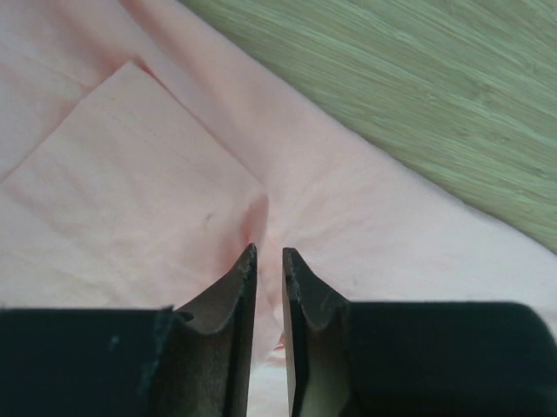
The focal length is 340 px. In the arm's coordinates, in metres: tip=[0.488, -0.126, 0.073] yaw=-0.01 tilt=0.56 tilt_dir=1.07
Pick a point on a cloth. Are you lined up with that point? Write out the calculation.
Cloth: at (157, 152)
Spot straight below the gripper: (246, 208)
Gap right in the image ≈ -0.043 m
Gap up in the image ≈ 0.035 m
Image right, in the arm's axes = (cos(yaw), sin(yaw)) = (cos(-0.01), sin(-0.01)) = (1.000, -0.010)
Image up, in the arm's axes = (-sin(yaw), cos(yaw)) = (0.010, 1.000)
Move = gap right × image right + gap up × image up = -0.043 × (1.000, -0.010) + 0.035 × (0.010, 1.000) = (-0.043, 0.035) m
Goal = tip + move = (0.488, -0.126) + (-0.043, 0.035) = (0.445, -0.091) m
Length of the move = √((-0.043)² + 0.035²) = 0.055 m
Lined up (within 0.02 m)? 0.055 ≥ 0.02, so no
